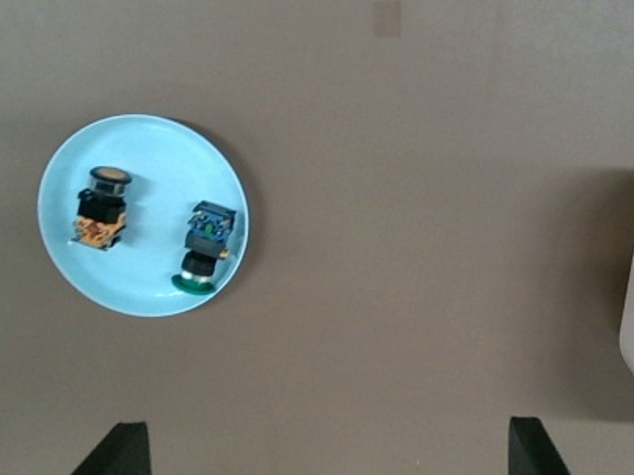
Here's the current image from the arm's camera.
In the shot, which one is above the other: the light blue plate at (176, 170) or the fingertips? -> In the shot, the light blue plate at (176, 170) is above the fingertips.
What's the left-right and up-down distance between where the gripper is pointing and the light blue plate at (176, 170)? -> To aim the arm at the light blue plate, jog it 16.5 centimeters left and 5.9 centimeters up.
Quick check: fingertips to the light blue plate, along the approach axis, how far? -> The remaining forward travel before the fingers are even with the light blue plate is 38.4 centimeters.
